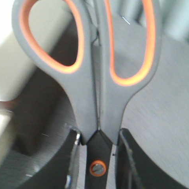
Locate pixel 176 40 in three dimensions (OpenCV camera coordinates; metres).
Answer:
(0.268, -0.177, 0.630)

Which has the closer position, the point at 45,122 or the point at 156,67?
the point at 156,67

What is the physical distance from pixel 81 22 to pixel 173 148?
428 millimetres

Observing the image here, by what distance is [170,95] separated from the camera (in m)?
0.52

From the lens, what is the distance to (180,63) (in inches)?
22.92

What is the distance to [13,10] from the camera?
78 millimetres

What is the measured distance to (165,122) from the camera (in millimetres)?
469

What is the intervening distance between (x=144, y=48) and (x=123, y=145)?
21.59 inches

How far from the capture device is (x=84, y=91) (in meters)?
0.09

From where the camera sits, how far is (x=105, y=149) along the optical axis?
10.2 cm

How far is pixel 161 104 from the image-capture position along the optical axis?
1.625 feet

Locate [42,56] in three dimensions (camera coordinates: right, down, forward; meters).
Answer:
(-0.023, -0.017, 0.085)

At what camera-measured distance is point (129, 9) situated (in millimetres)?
627

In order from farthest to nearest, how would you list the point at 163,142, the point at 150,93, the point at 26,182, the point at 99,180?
the point at 150,93
the point at 163,142
the point at 99,180
the point at 26,182

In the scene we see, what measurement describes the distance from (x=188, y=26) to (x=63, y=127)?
48.3 cm

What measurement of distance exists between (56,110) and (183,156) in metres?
0.30
